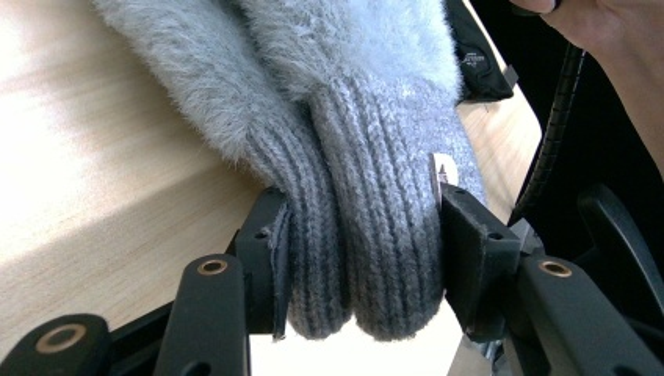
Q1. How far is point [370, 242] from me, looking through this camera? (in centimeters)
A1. 8.2

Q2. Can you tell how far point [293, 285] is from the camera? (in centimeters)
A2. 8.9

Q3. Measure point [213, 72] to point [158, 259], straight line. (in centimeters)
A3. 6.9

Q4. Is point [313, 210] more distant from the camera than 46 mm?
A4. yes

